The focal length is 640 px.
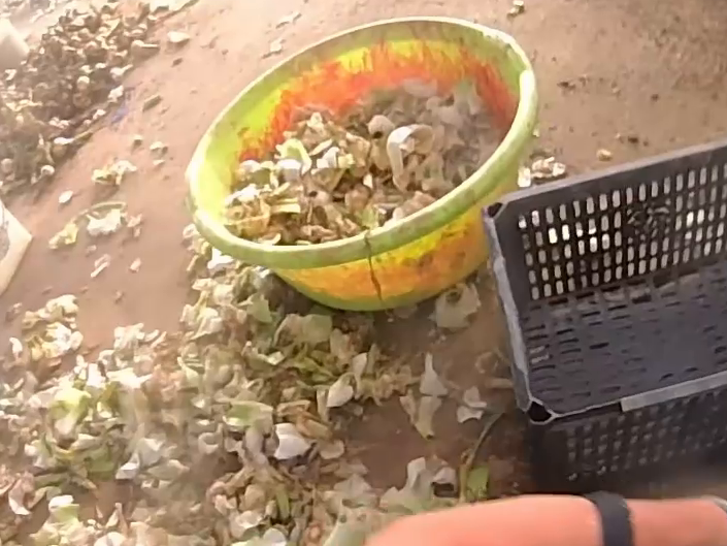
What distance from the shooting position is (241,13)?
2.031 metres

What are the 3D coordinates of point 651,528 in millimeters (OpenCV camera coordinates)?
(179, 142, 329)

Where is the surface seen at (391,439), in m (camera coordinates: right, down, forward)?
(0.045, 0.229, 0.872)

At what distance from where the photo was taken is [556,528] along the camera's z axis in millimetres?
321

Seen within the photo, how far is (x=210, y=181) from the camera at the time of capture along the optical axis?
1.051 metres

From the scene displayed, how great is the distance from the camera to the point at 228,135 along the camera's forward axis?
3.688 ft

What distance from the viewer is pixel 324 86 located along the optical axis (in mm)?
1217

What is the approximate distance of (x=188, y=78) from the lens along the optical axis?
6.022 feet

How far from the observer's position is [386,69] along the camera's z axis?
1.199 meters

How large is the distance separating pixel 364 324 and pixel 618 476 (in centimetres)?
45.3

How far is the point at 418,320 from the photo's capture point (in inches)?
38.79

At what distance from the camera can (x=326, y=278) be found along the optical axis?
92.1 cm

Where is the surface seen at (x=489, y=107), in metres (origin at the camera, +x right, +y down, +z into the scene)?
(0.234, -0.291, 1.098)
